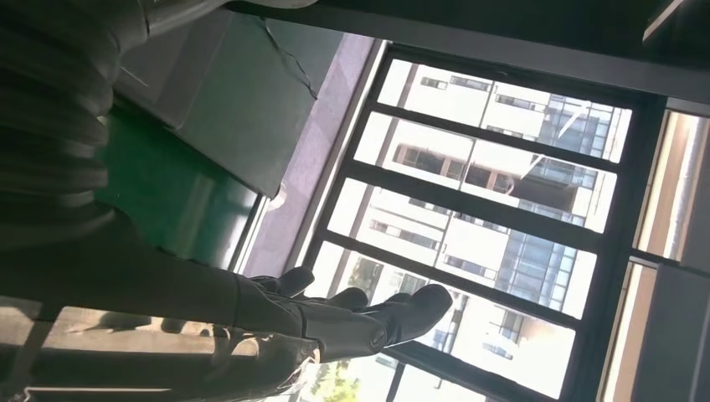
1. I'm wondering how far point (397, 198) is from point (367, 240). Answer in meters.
The vector from point (367, 240) to point (397, 198) has a length of 0.30 m.
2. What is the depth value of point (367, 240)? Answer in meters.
Along the camera's viewing axis, point (367, 240) is 2.10 m out.
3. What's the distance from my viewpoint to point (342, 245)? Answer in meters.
The depth of point (342, 245) is 2.09 m.
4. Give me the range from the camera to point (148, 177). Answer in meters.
The z-distance from the camera to point (148, 177) is 0.44 m.
